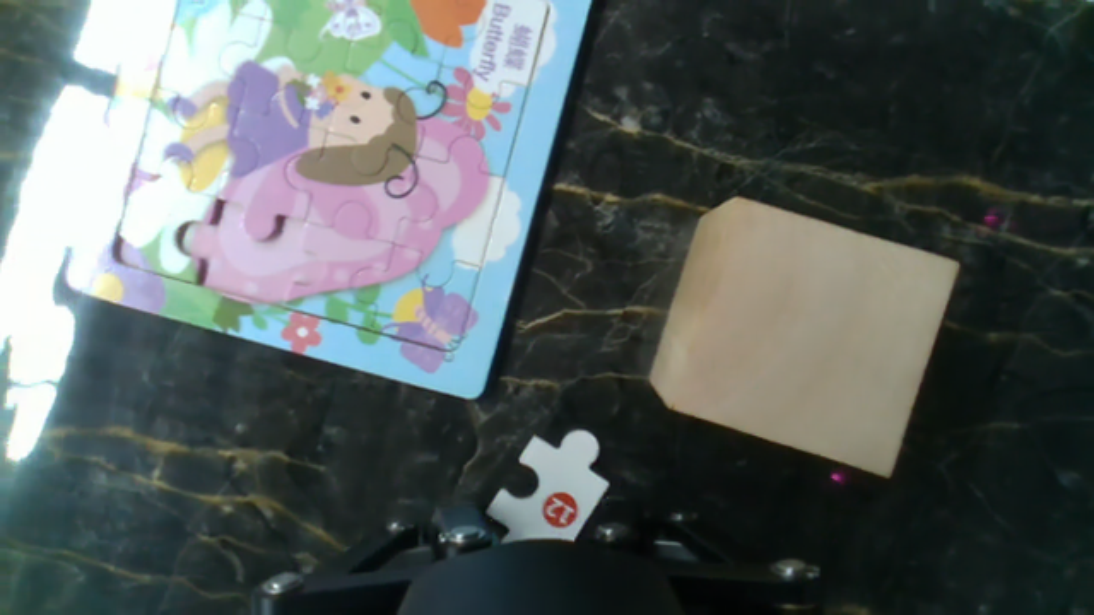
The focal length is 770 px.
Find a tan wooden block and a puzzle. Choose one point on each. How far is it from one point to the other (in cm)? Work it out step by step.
Tan wooden block: at (807, 333), depth ≈ 19.9 cm
Puzzle: at (325, 171), depth ≈ 26.0 cm
Offset in the image plane ≈ 15.1 cm
Depth offset = 26.0 - 19.9 = 6.1 cm
Total distance = √(offset in the image plane² + depth offset²) = √(15.1² + 6.1²) = 16.3 cm
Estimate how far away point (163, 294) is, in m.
0.264
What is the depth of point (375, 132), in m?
0.259
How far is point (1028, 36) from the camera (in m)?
0.255
